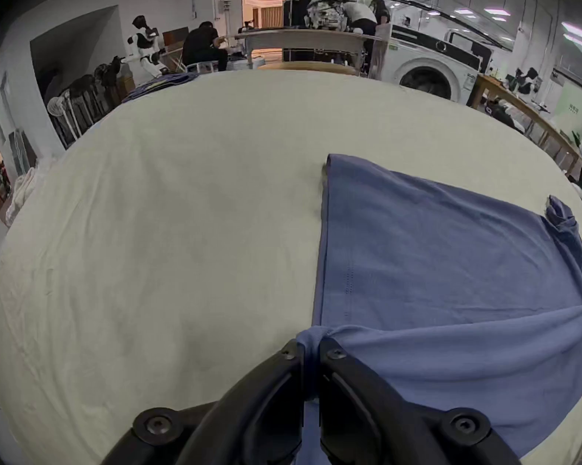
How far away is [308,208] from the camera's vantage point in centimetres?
19.1

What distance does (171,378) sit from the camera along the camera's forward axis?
10.7 centimetres

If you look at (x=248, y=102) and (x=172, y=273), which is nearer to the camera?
(x=172, y=273)

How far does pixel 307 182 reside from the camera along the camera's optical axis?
0.697 ft

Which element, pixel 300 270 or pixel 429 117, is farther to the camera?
pixel 429 117

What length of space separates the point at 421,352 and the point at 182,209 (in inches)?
9.93

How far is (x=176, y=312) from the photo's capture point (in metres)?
0.134

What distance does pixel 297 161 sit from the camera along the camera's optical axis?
234 millimetres

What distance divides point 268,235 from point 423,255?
0.146 metres

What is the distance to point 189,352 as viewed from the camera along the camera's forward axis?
118 millimetres

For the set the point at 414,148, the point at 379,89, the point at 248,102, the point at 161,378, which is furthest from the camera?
the point at 379,89

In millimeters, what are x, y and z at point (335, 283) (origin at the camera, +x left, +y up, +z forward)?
(-34, -40, 158)

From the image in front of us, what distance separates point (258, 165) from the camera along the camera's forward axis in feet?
0.751

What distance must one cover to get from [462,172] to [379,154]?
145 mm

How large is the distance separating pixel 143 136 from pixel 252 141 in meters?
0.231

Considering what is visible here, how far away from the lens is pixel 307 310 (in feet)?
0.455

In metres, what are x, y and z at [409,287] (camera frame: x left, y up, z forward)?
(-0.102, -0.047, 0.158)

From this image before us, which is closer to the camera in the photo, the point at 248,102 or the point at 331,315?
the point at 331,315

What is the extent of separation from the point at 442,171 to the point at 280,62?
181.1 cm

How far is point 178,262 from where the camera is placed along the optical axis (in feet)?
0.515

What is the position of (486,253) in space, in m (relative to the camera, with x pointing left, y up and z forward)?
(-0.223, -0.020, 0.169)

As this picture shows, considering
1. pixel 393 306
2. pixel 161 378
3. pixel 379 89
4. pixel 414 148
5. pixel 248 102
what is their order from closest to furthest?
pixel 161 378 → pixel 393 306 → pixel 414 148 → pixel 248 102 → pixel 379 89

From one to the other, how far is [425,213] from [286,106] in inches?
11.98
